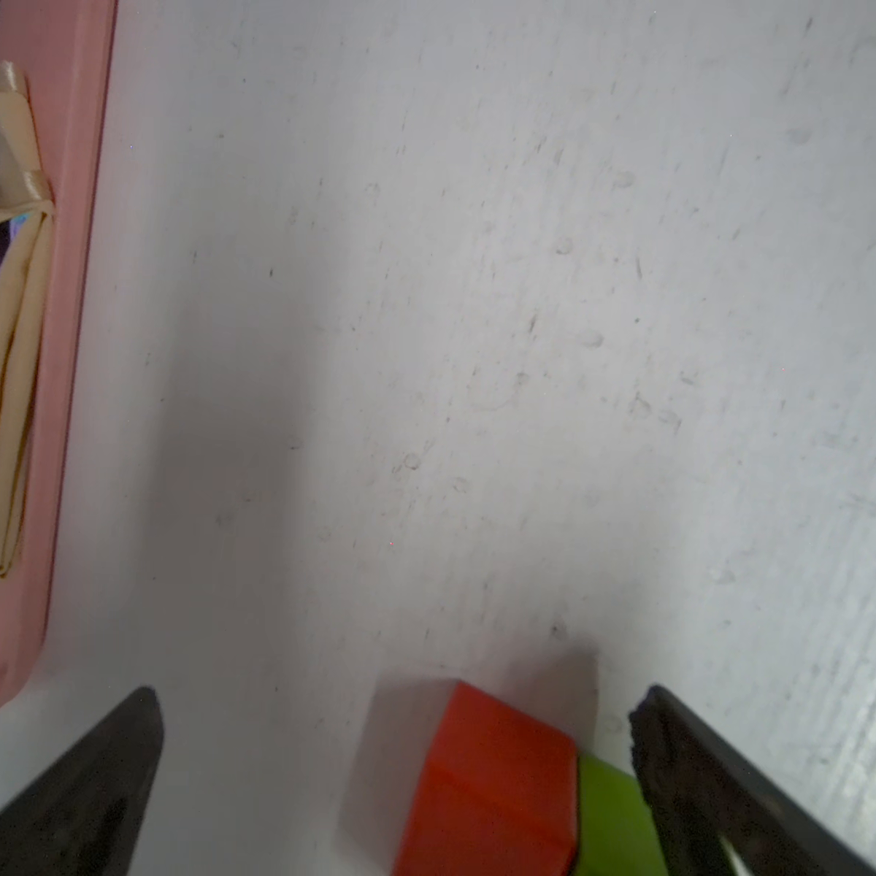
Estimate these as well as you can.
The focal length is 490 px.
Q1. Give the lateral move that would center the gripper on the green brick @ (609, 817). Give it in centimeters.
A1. From here, 4.0 centimeters to the right.

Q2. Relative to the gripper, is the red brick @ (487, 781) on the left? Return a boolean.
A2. False

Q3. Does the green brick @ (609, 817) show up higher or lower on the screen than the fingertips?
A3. The green brick @ (609, 817) is lower in the photo.

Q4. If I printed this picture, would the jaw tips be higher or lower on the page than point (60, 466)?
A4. In the picture, the jaw tips appear lower than point (60, 466).

